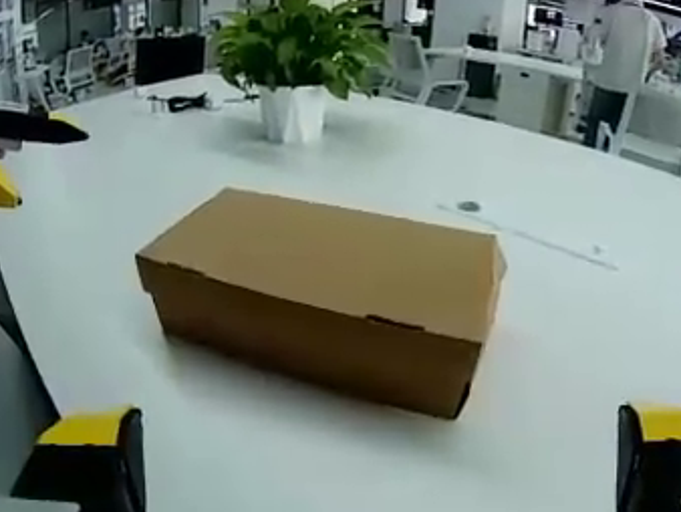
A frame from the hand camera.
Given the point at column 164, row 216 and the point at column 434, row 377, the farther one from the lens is the point at column 164, row 216.
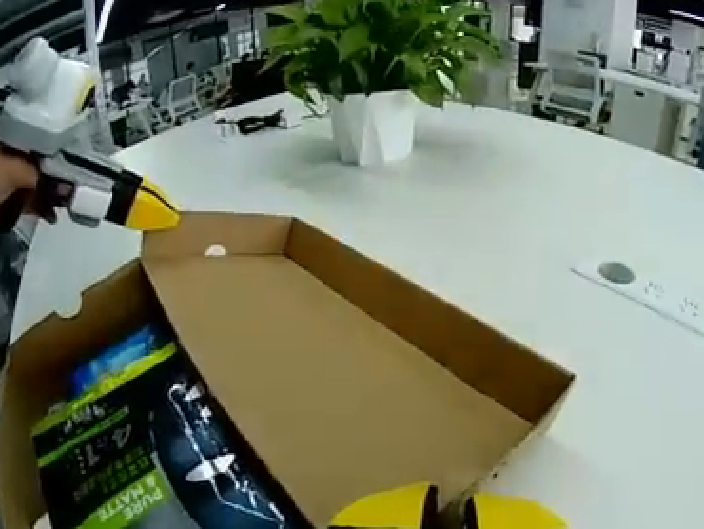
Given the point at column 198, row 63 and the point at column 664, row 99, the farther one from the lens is the point at column 198, row 63.
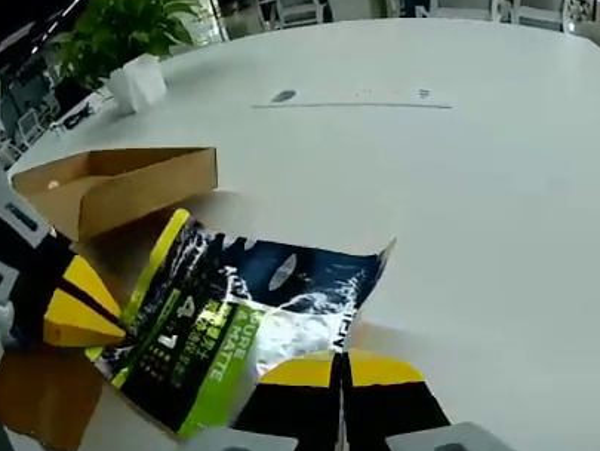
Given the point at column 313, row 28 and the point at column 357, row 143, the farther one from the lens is the point at column 313, row 28.
